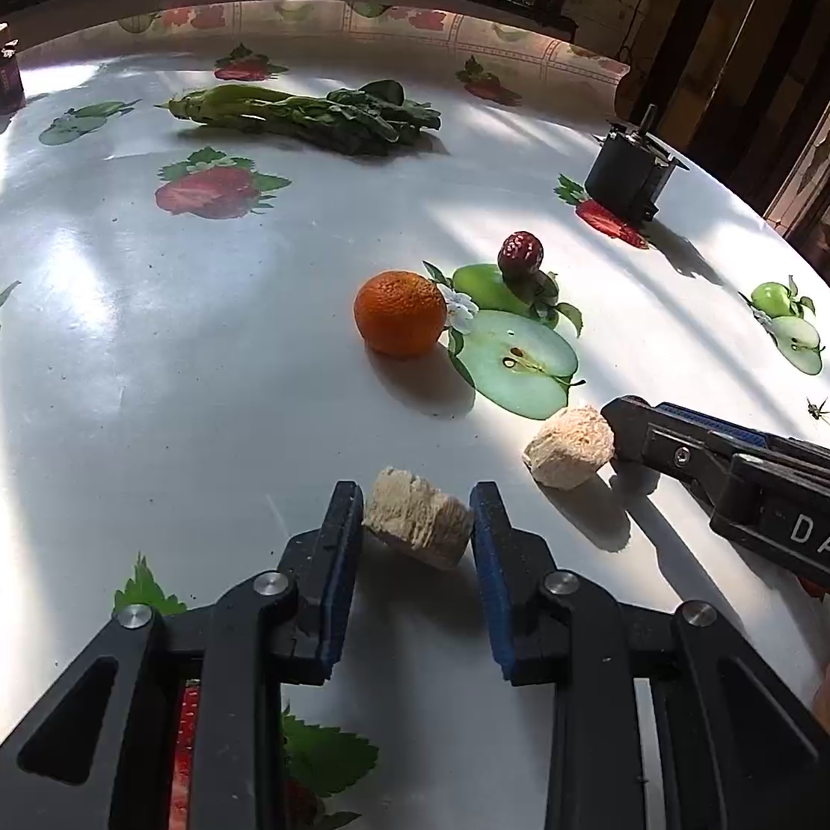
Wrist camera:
How much is the width of the orange at pixel x=400, y=312? Reply in plain English.
32 mm wide.
Need the beige crumbly block at pixel x=408, y=514's length. Reply in plain English.
It comes to about 27 mm.
Which is closer to where the photo was taken from, the orange at pixel x=400, y=312 or the beige crumbly block at pixel x=408, y=514? Reply in plain English.
Pretty sure it's the beige crumbly block.
